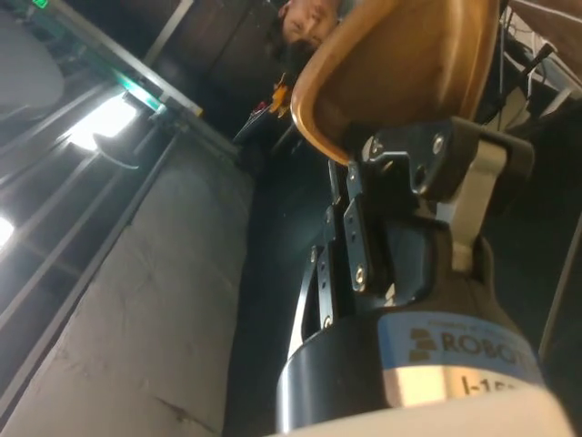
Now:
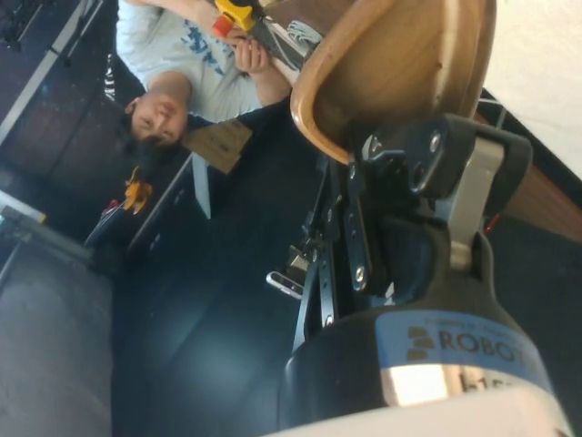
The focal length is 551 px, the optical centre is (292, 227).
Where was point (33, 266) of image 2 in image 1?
[187, 155]
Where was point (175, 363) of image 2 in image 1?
[298, 263]
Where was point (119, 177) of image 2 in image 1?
[268, 79]
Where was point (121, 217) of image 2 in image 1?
[267, 119]
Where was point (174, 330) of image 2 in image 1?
[301, 233]
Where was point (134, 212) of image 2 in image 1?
[278, 116]
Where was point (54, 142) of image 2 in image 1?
[216, 39]
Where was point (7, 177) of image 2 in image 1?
[173, 68]
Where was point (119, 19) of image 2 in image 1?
out of view
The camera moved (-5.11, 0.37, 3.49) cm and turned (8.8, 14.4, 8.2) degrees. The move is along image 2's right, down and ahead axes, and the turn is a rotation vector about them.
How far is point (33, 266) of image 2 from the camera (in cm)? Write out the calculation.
Match in image 1: (187, 155)
Lens distortion: small
With the camera's turn undone = (187, 155) rotated by (-8.8, -14.4, -8.2) degrees = (30, 265)
Parallax in x = 30 − 33 = -3 px, too small to triangulate
Depth by eye ≈ 398.0 cm
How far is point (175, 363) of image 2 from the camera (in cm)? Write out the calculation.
Match in image 1: (298, 263)
Lens distortion: small
With the camera's turn undone = (298, 263) rotated by (-8.8, -14.4, -8.2) degrees = (167, 361)
Parallax in x = 167 − 175 = -8 px, too small to triangulate
Depth by eye ≈ 281.6 cm
